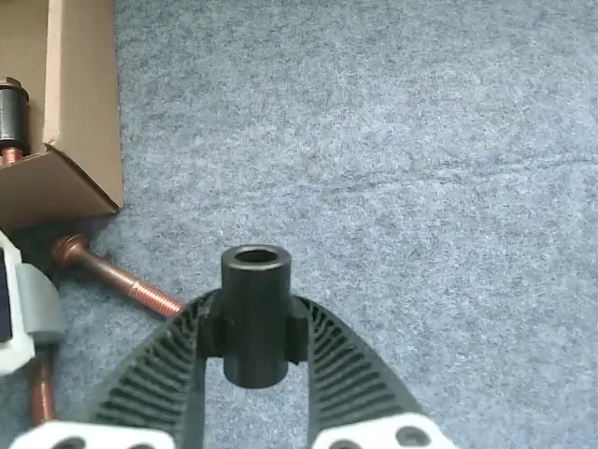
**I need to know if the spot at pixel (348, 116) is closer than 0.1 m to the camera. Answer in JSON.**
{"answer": false}

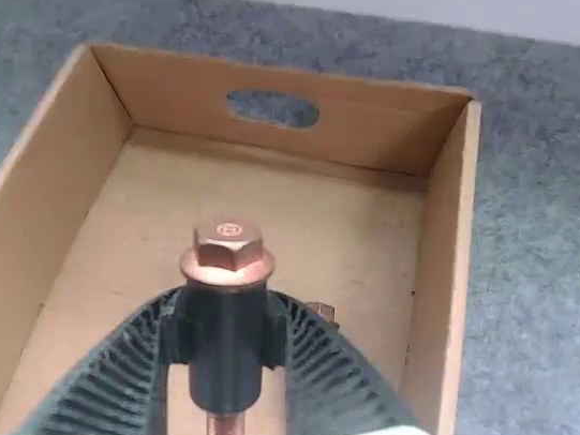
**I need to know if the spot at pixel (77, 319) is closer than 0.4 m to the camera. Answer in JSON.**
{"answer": true}

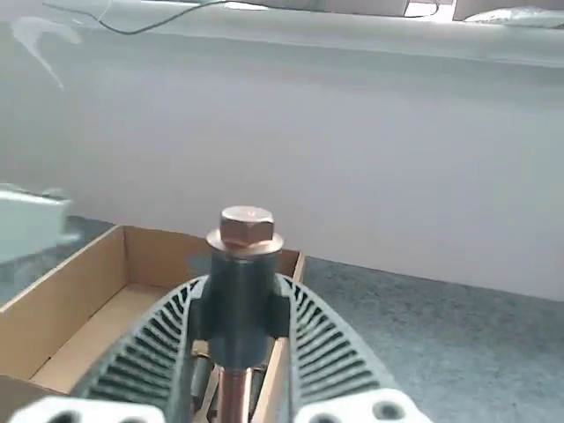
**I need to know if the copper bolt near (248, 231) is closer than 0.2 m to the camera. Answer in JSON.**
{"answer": true}

